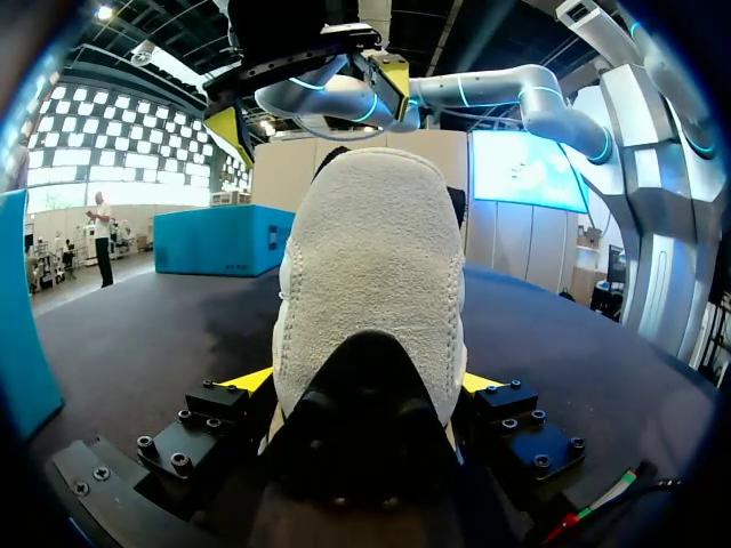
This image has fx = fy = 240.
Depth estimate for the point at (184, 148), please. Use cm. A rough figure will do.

Approx. 411 centimetres.

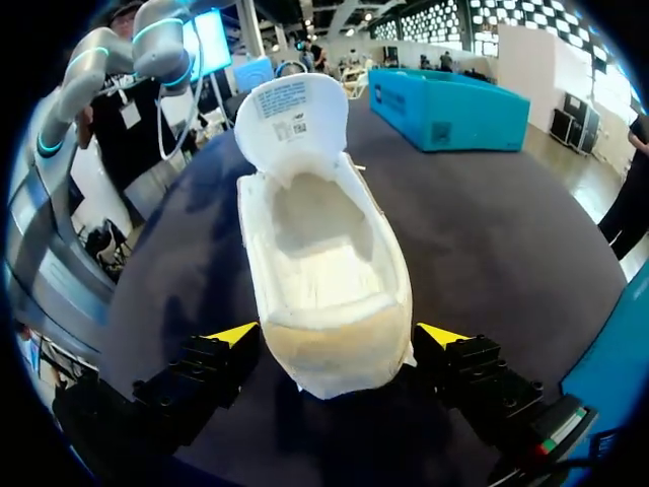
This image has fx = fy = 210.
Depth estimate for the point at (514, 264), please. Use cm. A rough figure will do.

Approx. 18 centimetres.

